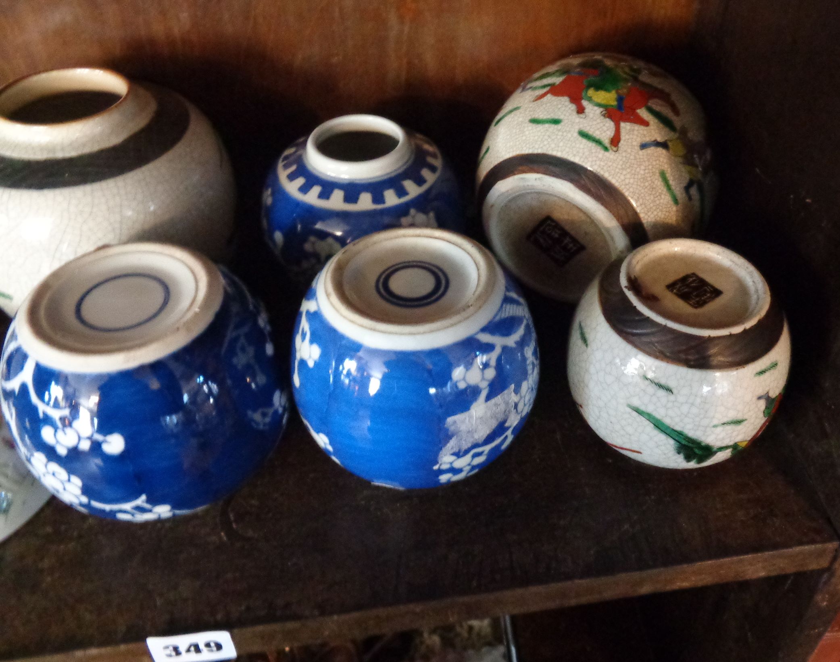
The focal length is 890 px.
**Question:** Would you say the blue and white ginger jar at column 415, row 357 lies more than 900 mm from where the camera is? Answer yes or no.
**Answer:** No.

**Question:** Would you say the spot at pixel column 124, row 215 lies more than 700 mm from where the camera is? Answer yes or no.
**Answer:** No.

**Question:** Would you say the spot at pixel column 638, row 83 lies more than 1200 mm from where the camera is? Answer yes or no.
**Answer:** No.

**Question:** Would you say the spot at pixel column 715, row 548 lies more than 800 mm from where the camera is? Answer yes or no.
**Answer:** No.

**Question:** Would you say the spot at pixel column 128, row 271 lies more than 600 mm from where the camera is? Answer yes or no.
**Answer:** No.

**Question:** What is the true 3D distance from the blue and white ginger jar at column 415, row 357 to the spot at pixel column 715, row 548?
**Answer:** Roughly 19.0 cm in a straight line.

